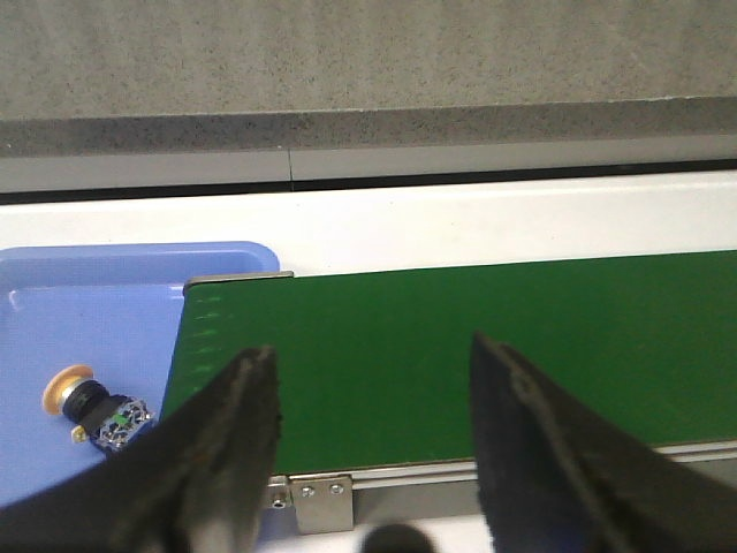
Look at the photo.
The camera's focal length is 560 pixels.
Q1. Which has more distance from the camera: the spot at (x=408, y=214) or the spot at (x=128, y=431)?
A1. The spot at (x=408, y=214)

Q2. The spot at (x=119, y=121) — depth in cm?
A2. 52.0 centimeters

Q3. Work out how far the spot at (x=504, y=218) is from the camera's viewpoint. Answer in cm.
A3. 55.1 centimeters

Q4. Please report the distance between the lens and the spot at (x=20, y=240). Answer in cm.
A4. 53.7 centimeters

